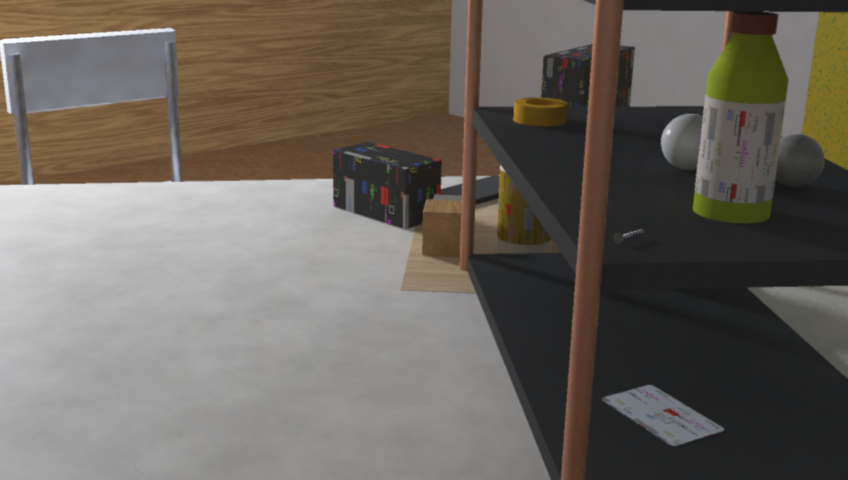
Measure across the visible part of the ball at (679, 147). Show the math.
Actual size ≈ 4.4 cm
Edge pixels: (677, 167), (683, 115)
Apparent size = √((683 − 677)² + (167 − 115)²) = 52 px
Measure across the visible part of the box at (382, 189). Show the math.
Actual size ≈ 9.9 cm
Edge pixels: (375, 219), (392, 148)
Apparent size = √((392 − 375)² + (219 − 148)²) = 73 px
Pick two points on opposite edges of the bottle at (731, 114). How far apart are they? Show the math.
Actual size ≈ 5.3 cm
Edge pixels: (704, 111), (782, 121)
Apparent size = √((782 − 704)² + (121 − 111)²) = 79 px
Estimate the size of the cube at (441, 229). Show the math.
Actual size ≈ 6.7 cm
Edge pixels: (440, 255), (443, 200)
Apparent size = √((443 − 440)² + (255 − 200)²) = 55 px
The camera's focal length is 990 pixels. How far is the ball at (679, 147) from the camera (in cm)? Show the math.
Depth = focal length × actual size / apparent size = 990 × 4.4 / 52 = 83.8 cm
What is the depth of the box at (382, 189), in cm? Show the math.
Depth = focal length × actual size / apparent size = 990 × 9.9 / 73 = 134.3 cm
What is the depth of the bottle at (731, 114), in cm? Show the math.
Depth = focal length × actual size / apparent size = 990 × 5.3 / 79 = 66.4 cm
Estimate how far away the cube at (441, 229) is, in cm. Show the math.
Depth = focal length × actual size / apparent size = 990 × 6.7 / 55 = 120.6 cm
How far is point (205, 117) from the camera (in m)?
4.76
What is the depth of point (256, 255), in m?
1.19
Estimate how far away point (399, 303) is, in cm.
105.2
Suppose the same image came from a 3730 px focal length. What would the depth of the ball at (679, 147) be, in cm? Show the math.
Depth = focal length × actual size / apparent size = 3730 × 4.4 / 52 = 315.6 cm
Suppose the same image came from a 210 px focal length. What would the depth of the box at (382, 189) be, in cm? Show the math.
Depth = focal length × actual size / apparent size = 210 × 9.9 / 73 = 28.5 cm
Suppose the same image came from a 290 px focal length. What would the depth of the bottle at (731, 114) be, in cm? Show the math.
Depth = focal length × actual size / apparent size = 290 × 5.3 / 79 = 19.5 cm
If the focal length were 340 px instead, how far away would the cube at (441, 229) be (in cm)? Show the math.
Depth = focal length × actual size / apparent size = 340 × 6.7 / 55 = 41.4 cm
